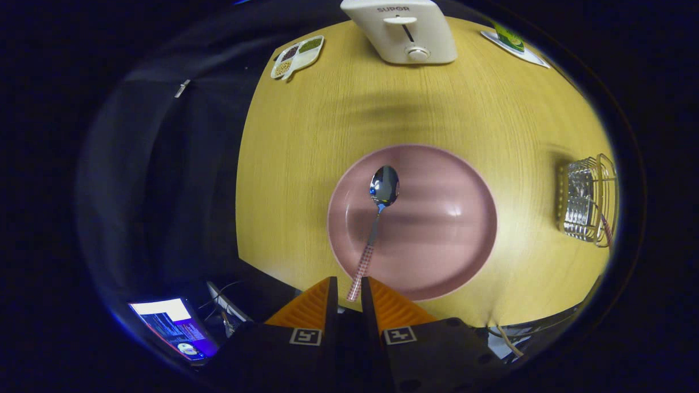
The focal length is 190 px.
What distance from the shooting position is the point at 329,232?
244 mm

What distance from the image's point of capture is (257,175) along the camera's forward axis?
36.9cm

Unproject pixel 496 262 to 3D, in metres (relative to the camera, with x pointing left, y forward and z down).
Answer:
(-0.184, 0.166, 0.091)

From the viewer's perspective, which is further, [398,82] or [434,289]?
[398,82]

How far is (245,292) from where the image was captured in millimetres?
732

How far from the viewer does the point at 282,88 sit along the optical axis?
348 millimetres

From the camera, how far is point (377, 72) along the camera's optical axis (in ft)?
0.800

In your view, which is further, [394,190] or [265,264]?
[265,264]

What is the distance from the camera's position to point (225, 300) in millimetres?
590

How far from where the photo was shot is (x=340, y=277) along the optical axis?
10.69 inches

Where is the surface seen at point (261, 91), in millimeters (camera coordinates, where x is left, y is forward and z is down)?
(239, 392, -334)

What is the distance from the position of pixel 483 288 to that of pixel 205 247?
1.003 m

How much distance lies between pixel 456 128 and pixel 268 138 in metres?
0.348

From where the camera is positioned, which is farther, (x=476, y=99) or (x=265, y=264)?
(x=265, y=264)

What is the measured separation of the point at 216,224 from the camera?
70.2 centimetres

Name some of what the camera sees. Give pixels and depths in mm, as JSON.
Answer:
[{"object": "plate", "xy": [436, 222], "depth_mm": 206}]

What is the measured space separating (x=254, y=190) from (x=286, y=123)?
177 millimetres

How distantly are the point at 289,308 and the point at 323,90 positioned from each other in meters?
0.366
